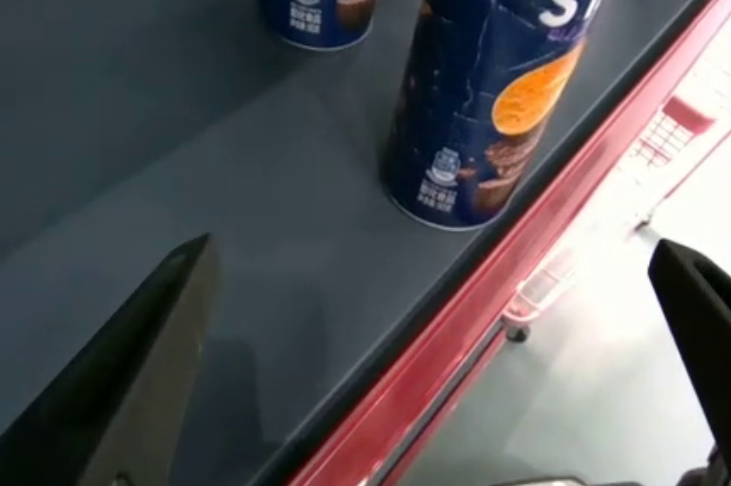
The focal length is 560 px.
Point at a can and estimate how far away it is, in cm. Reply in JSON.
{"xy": [505, 16], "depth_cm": 17.4}
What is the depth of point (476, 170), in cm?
23.1
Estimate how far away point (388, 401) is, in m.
0.223
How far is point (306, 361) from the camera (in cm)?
21.6
